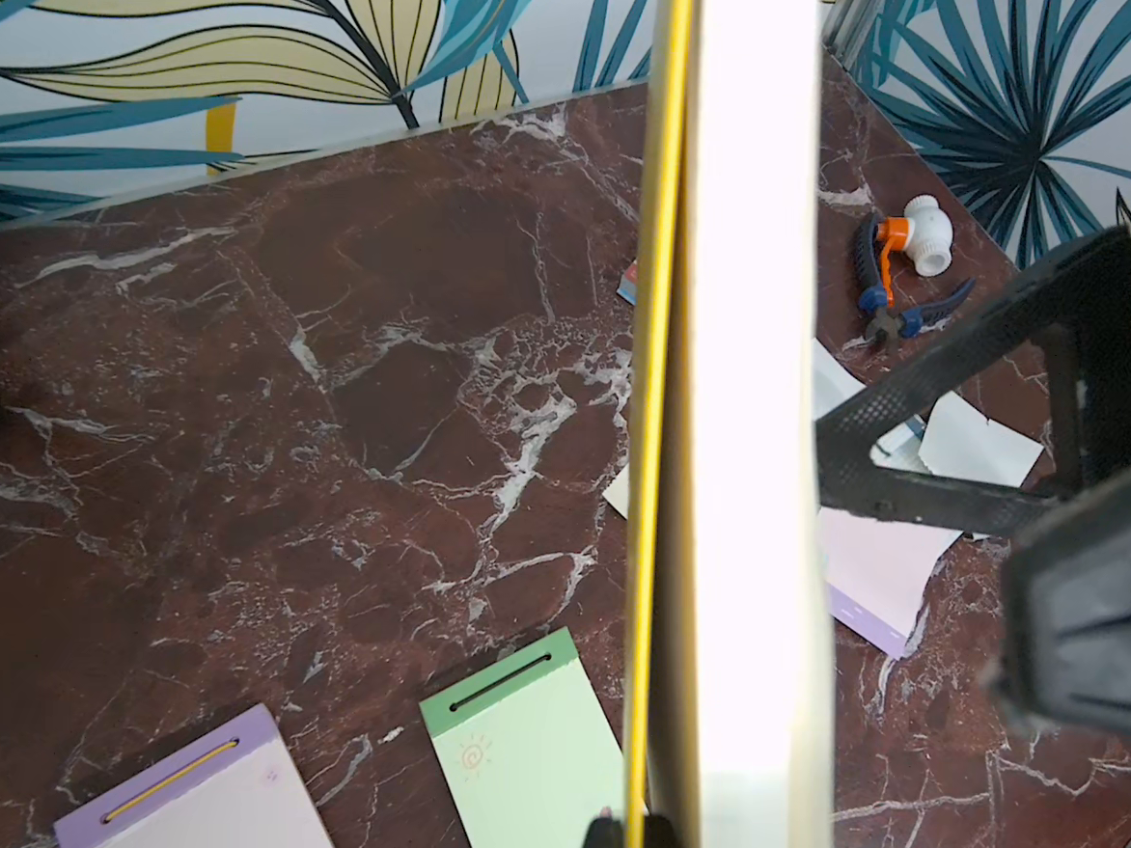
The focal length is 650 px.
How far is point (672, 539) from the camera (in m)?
0.075
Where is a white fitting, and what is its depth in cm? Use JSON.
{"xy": [927, 249], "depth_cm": 59.5}
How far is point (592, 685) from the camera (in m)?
0.397
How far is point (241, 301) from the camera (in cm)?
44.8
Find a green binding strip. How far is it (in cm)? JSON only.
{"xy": [547, 655], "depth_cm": 38.0}
